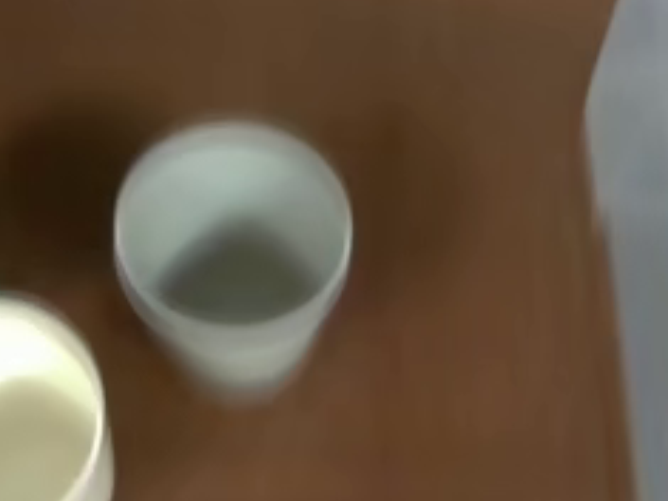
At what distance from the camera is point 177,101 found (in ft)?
1.43

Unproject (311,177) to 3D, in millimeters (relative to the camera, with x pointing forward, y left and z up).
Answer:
(325, 7, 25)

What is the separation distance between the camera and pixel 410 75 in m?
0.45

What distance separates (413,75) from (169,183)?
0.545 ft

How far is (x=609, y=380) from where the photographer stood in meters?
0.38

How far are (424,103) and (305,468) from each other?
7.21 inches

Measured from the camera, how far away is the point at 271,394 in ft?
1.21

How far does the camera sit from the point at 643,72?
345 millimetres

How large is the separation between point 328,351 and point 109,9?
20.3 centimetres

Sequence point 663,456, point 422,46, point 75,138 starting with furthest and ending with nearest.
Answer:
1. point 422,46
2. point 75,138
3. point 663,456

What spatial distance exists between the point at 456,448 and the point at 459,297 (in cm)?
6.7

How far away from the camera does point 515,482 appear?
357mm

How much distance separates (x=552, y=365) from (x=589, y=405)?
0.88 inches

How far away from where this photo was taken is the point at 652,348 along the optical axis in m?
0.35

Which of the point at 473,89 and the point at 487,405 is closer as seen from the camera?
the point at 487,405

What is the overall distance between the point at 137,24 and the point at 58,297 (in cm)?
14.5

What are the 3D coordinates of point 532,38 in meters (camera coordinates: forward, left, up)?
(0.463, -0.101, 0.106)

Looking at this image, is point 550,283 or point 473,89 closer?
point 550,283

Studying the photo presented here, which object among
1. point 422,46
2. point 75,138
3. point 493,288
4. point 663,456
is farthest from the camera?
point 422,46

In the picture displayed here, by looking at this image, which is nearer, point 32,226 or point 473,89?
point 32,226

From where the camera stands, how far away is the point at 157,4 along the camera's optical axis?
0.46 meters

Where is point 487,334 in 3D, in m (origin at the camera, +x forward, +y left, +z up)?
(0.386, -0.066, -0.036)

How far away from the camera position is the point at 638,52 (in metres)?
0.35
